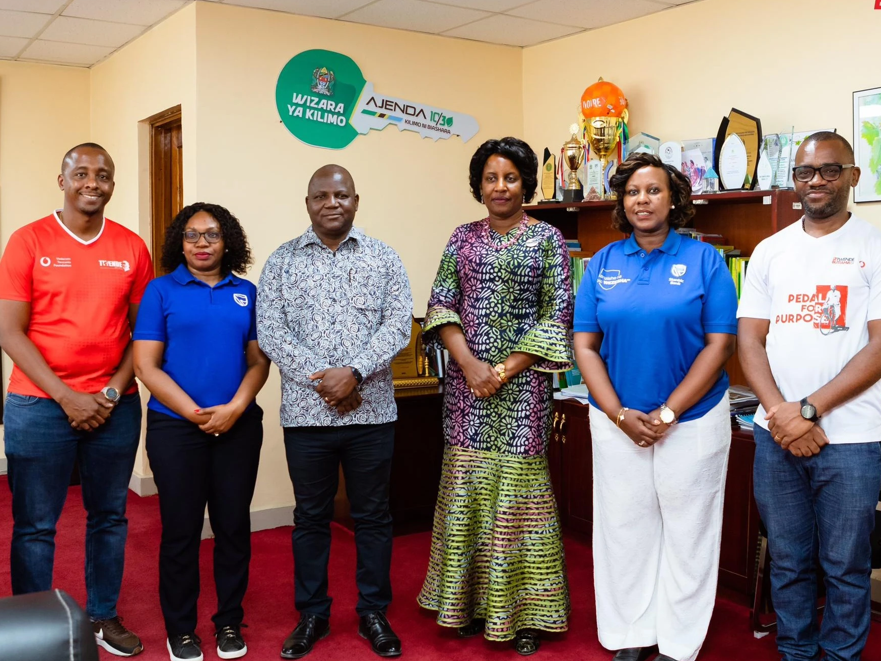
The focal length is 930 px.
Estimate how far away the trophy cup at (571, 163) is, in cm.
450.4
